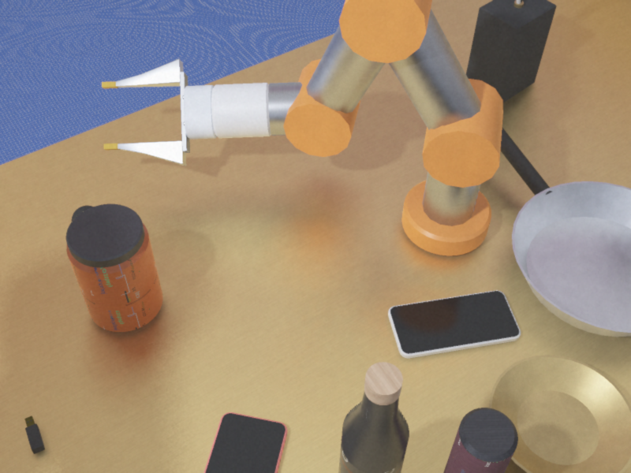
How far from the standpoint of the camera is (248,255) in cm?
99.1

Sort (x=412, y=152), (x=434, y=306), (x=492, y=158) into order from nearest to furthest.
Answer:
1. (x=492, y=158)
2. (x=434, y=306)
3. (x=412, y=152)

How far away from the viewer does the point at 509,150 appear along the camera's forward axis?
3.421 feet

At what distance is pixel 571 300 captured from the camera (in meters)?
0.945

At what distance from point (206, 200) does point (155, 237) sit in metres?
0.090

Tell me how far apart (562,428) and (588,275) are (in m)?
0.223

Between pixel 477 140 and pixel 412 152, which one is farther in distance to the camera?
pixel 412 152

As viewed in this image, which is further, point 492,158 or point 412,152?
point 412,152

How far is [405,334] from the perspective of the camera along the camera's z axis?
90.5cm

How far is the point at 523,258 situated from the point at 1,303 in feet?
2.136

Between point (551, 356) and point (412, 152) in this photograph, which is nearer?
point (551, 356)

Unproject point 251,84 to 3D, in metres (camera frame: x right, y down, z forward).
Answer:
(-0.082, -0.195, 0.984)

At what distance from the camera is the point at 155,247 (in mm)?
997

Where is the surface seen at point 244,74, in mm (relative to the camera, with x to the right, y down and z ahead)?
(-113, -260, 1231)

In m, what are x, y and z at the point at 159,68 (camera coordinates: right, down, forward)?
(-0.202, -0.218, 0.994)

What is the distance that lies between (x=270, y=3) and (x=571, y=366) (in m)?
2.240

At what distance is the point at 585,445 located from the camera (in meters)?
0.822

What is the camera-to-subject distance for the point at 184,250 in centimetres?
99.4

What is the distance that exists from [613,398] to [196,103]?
607mm

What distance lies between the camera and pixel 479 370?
2.901 ft

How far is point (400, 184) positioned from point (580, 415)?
0.397 metres

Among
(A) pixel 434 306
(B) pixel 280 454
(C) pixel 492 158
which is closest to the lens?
(B) pixel 280 454

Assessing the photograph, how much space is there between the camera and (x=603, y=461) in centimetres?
80.3
